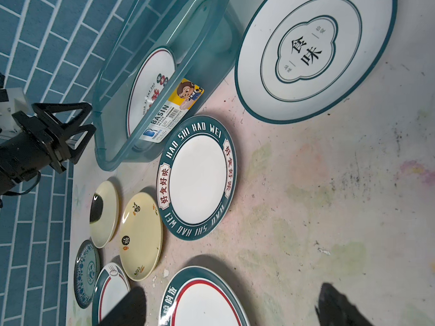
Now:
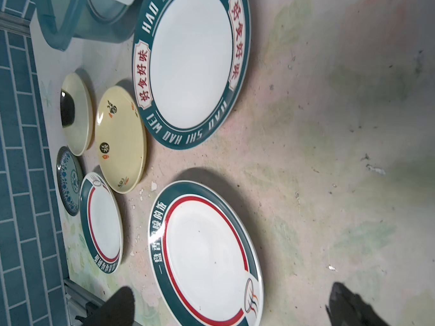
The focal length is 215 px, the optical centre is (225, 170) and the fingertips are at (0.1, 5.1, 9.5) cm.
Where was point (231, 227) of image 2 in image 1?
[230, 305]
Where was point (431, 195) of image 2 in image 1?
[359, 268]
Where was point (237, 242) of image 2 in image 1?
[236, 320]
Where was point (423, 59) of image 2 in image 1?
[334, 183]
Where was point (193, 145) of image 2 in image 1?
[200, 237]
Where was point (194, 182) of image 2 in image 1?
[201, 267]
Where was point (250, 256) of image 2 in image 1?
out of view
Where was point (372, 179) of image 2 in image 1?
[323, 258]
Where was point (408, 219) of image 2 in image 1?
[350, 287]
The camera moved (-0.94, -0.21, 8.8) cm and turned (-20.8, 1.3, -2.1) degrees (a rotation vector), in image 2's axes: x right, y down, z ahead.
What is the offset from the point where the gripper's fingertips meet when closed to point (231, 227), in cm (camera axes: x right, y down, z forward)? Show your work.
Match in image 1: (230, 305)
Lens distortion: small, but non-square pixels can throw off triangulation
Depth ~ 22.3 cm
Right of the camera ~ 0.6 cm
Down from the camera ~ 5.5 cm
Offset = (right, down, depth) - fingertips = (0.6, 5.5, 22.3) - (0.1, 5.1, 9.5) = (0.5, 0.4, 12.8) cm
Between the fingers? no
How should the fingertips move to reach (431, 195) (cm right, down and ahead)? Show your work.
Match in image 1: (359, 268)
Lens distortion: small
With the camera's turn undone = (359, 268) rotated by (20.8, -1.3, 2.1) degrees = (339, 187)
Parallax in x = 339 - 431 = -92 px
Pixels from centre = 339 - 225 = 114 px
Depth = (focal length * move right - pixels from centre * move ahead) / parallax = (215 * (-0.94) - 114 * 8.8) / (-92) = (-202.1 - 1003.2) / (-92) = -1205.3 / (-92) = 13.1 cm
Right of the camera = (x - centre x) * depth / focal length = (431 - 225) * 13.1 / 215 = 12.6 cm
Down from the camera = (y - centre y) * depth / focal length = (195 - 170) * 13.1 / 215 = 1.5 cm
Offset = (right, down, depth) - fingertips = (12.6, 1.5, 13.1) - (0.1, 5.1, 9.5) = (12.5, -3.6, 3.6) cm
Between the fingers? no
